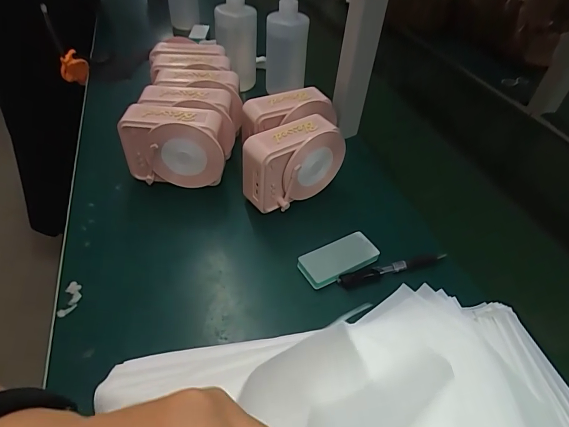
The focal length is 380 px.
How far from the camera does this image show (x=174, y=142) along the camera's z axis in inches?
18.55

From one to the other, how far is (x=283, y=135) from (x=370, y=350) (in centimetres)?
26.9

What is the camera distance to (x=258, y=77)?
0.88 metres

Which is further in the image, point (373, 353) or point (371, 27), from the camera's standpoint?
point (371, 27)

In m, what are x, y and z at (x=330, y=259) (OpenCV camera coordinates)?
(0.053, 0.053, 0.433)

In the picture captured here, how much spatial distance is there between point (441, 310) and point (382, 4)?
392 millimetres

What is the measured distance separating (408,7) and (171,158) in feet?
2.99

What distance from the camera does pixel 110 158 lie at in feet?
2.86

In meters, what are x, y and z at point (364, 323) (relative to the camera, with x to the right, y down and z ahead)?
(0.071, 0.097, 0.332)

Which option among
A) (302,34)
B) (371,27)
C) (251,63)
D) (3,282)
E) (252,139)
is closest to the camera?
(252,139)

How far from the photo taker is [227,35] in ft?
2.36

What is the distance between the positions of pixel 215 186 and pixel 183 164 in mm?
57

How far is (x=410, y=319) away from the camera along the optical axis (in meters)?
0.33

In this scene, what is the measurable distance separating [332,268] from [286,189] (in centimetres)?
12.2

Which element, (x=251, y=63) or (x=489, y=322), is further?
(x=251, y=63)

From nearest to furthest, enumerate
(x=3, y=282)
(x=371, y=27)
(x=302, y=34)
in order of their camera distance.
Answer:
(x=371, y=27) → (x=302, y=34) → (x=3, y=282)

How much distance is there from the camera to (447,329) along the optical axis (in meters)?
0.32

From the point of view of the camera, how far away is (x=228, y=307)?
1.307 ft

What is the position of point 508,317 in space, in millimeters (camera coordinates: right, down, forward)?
(202, 94, 339)

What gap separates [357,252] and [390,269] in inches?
1.68

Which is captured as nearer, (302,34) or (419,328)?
(419,328)

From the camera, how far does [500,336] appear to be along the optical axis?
319 millimetres

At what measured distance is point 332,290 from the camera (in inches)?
16.55
